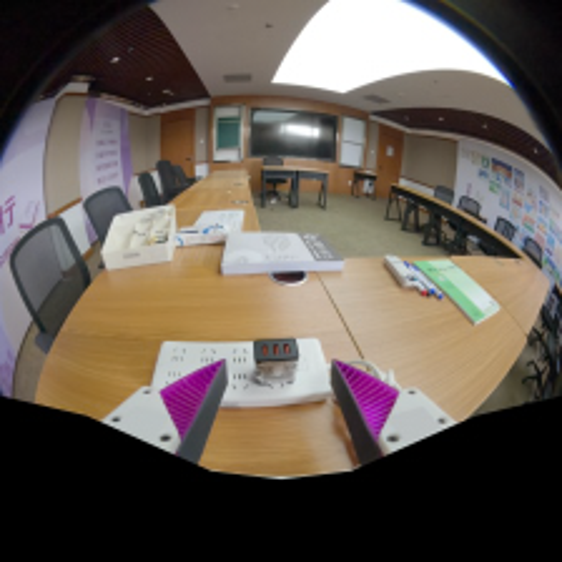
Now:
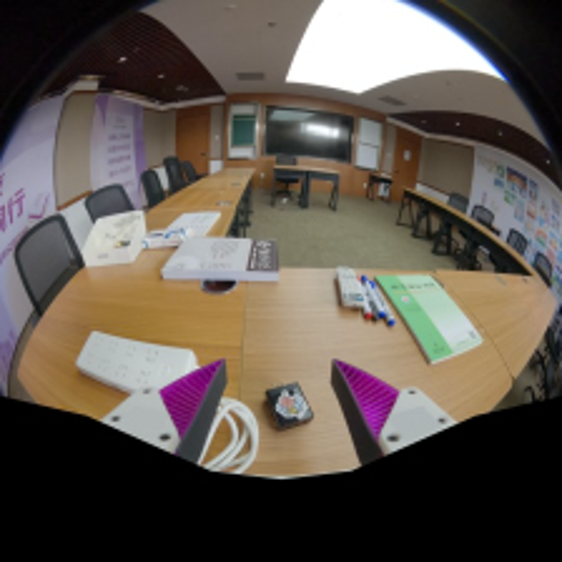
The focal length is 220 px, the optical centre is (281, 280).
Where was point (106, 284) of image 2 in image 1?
[146, 286]
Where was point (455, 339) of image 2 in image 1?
[483, 306]
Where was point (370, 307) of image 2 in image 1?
[422, 286]
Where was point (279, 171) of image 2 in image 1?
[268, 172]
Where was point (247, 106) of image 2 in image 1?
[231, 109]
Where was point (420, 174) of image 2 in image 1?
[403, 169]
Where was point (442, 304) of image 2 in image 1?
[466, 282]
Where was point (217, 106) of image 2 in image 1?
[201, 109]
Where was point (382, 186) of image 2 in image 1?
[367, 183]
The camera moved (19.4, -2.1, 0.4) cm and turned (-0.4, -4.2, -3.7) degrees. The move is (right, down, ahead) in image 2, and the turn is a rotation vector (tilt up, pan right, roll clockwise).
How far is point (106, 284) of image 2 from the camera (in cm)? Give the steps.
In image 1: (146, 286)
Lens distortion: too large to triangulate
Estimated depth ~ 44.1 cm
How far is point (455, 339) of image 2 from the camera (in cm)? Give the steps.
In image 1: (483, 306)
Lens distortion: too large to triangulate
Estimated depth ~ 34.1 cm
